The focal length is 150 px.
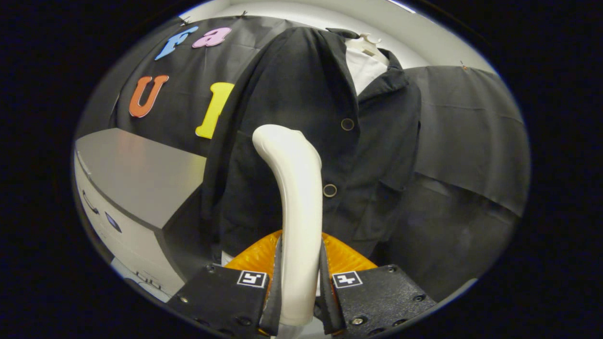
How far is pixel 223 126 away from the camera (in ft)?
0.67

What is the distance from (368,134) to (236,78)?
25.28 inches

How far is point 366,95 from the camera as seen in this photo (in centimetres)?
22.1

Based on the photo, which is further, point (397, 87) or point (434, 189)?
point (434, 189)

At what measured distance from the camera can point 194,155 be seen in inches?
13.15

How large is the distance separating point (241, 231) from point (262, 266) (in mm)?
161

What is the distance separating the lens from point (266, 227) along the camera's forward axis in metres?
0.22

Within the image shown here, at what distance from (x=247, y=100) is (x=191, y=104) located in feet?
1.89

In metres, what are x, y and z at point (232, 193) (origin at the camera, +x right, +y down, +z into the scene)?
(-0.102, 0.040, 0.209)

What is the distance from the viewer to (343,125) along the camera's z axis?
220 mm

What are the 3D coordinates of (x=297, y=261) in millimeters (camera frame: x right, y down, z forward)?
(-3, 76, 92)

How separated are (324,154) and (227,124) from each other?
15.6 cm

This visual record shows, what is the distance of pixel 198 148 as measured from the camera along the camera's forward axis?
581 mm

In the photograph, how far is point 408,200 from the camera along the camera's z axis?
51.4cm

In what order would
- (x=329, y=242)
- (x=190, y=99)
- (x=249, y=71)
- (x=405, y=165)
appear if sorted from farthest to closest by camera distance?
1. (x=190, y=99)
2. (x=405, y=165)
3. (x=249, y=71)
4. (x=329, y=242)

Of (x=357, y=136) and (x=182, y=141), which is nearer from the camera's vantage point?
(x=357, y=136)

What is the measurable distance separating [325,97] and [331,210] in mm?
205

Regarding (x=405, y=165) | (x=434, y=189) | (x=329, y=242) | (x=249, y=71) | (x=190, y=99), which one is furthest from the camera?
(x=190, y=99)

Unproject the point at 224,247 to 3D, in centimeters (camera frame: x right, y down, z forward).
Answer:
(-13.5, 15.5, 21.0)

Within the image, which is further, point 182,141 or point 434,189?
point 182,141

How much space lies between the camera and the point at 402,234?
0.49m

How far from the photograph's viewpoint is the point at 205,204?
215mm

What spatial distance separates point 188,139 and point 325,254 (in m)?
0.75
